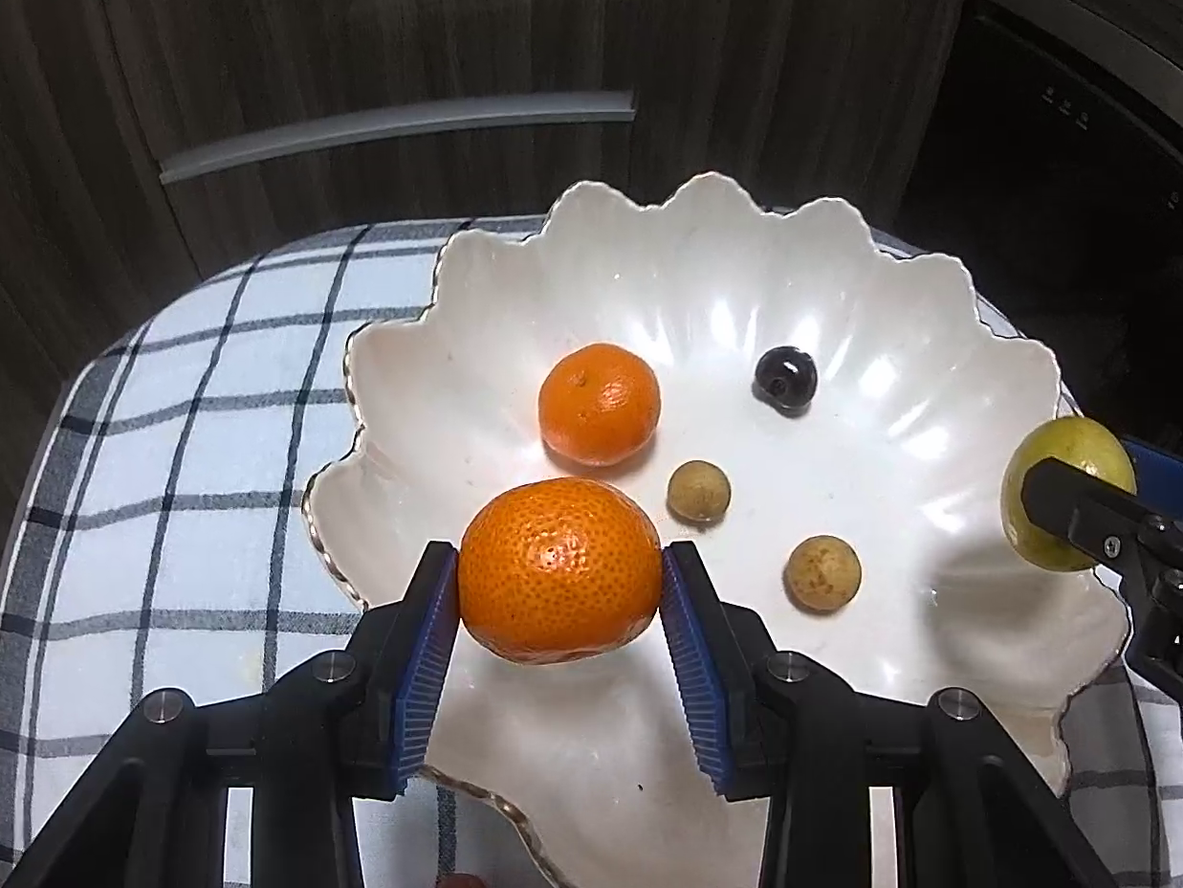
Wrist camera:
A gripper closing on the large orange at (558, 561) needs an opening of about 4.0 cm.
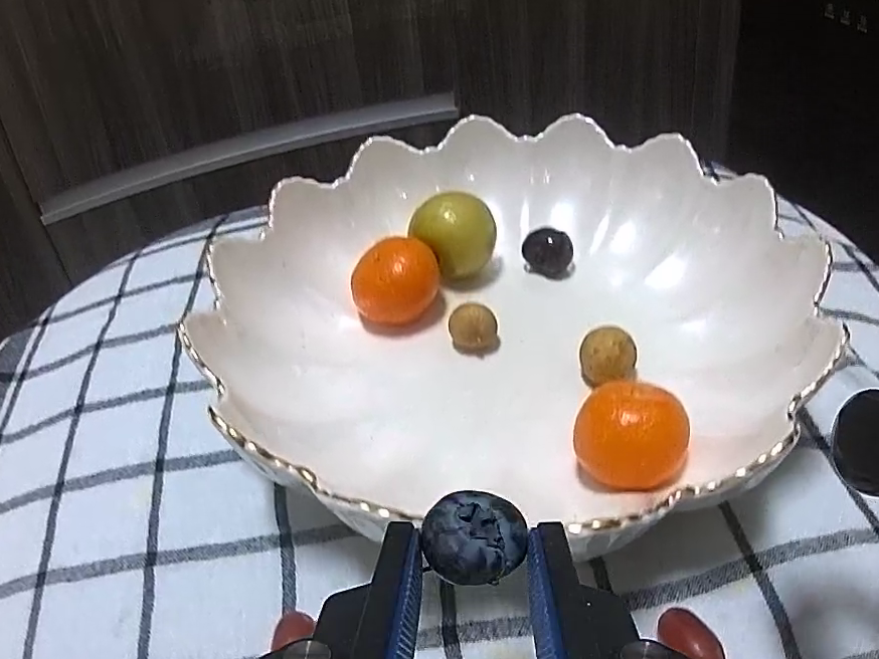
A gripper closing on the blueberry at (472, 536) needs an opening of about 2.1 cm.
